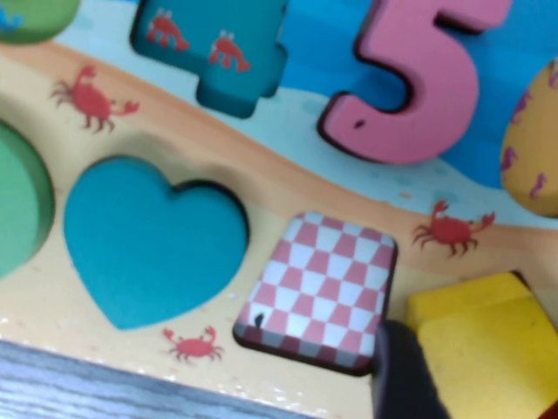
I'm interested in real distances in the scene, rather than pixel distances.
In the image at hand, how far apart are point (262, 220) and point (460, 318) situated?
43mm

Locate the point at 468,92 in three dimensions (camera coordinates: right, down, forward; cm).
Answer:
(3.5, -2.2, 9.4)

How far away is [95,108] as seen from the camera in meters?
0.097

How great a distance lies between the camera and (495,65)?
9.9 cm

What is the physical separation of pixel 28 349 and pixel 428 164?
9.1 cm

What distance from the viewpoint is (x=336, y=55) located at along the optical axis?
0.097 m

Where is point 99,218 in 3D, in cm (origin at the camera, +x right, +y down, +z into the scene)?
(-3.1, 0.1, 9.6)

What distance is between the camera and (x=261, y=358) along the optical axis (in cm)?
11.2

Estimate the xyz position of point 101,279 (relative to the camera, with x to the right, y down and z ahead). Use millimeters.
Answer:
(-32, 12, 99)

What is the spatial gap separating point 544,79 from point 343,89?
0.041 meters

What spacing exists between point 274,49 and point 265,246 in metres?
0.038

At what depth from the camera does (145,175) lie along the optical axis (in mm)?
95

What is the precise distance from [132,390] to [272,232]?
1.91 inches

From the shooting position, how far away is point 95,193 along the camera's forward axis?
0.095 metres

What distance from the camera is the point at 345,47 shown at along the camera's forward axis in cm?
9.7

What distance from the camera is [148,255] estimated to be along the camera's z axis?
0.098 meters

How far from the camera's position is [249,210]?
103 mm

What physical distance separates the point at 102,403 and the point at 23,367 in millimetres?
18
